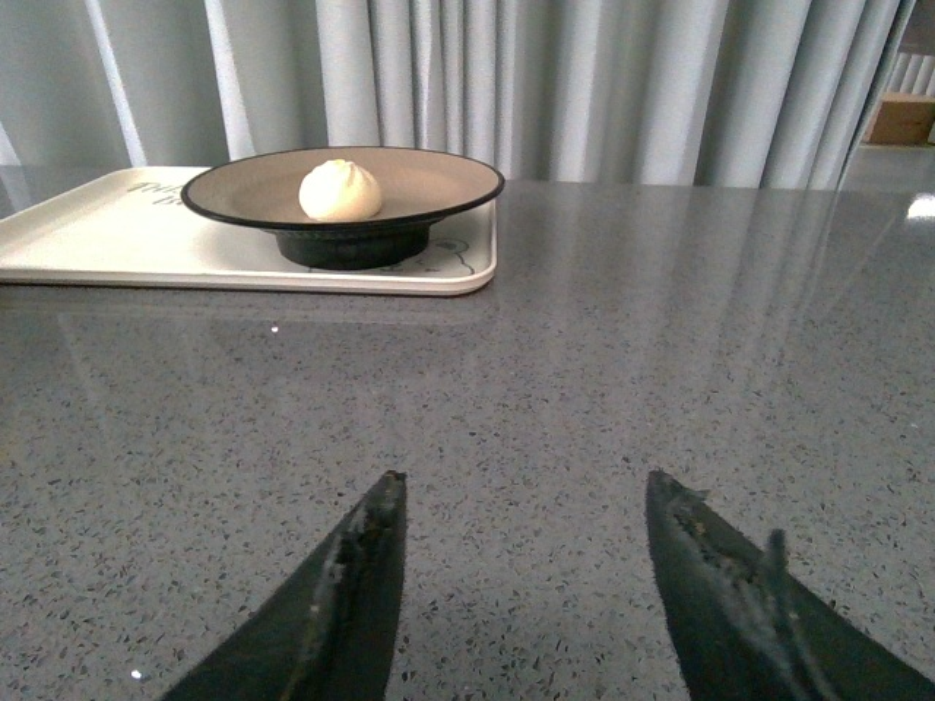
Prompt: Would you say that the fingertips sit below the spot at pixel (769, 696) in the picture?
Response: No.

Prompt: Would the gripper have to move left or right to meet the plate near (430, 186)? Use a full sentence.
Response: Relative to the gripper, the plate near (430, 186) is on the left.

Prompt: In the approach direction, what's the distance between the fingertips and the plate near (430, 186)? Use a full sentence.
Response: Depth-wise, along the approach, the plate near (430, 186) lies in front of the fingers by 40.5 cm.

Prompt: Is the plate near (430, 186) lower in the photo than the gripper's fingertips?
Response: No.

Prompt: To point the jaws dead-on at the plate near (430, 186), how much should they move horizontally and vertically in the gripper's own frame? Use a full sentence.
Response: To line the gripper up with the plate near (430, 186) in its own frame, it should move 4.0 cm to the left and 4.7 cm down.

